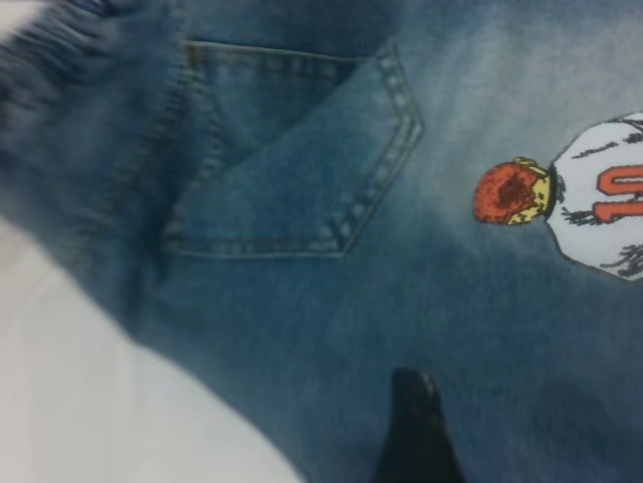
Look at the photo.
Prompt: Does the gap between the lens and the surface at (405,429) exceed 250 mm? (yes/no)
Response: no

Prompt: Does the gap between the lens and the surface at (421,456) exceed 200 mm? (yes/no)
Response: no

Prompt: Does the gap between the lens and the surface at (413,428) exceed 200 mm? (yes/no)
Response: no

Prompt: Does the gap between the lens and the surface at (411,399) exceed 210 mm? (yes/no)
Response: no

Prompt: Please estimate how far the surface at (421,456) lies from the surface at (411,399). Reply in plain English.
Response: A string stretched from the surface at (421,456) to the surface at (411,399) would measure 1.9 cm.

